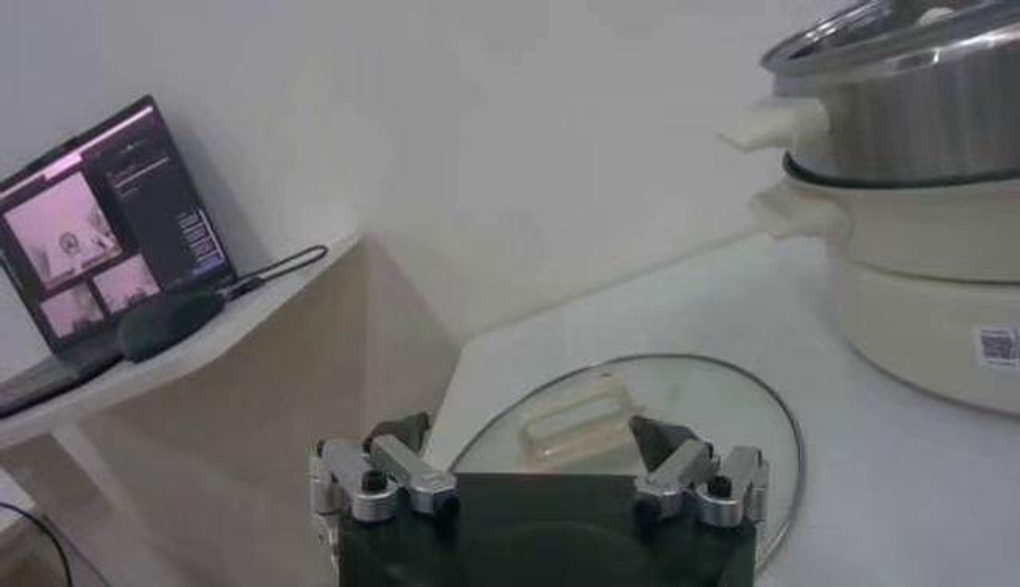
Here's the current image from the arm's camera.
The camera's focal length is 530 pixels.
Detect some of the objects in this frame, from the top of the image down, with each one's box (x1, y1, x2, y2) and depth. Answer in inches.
- glass pot lid: [762, 0, 1020, 75]; 14.4 in
- white electric steamer pot: [720, 0, 1020, 413]; 10.1 in
- black laptop: [0, 97, 234, 416]; 27.3 in
- glass pot lid: [453, 354, 805, 569]; 15.0 in

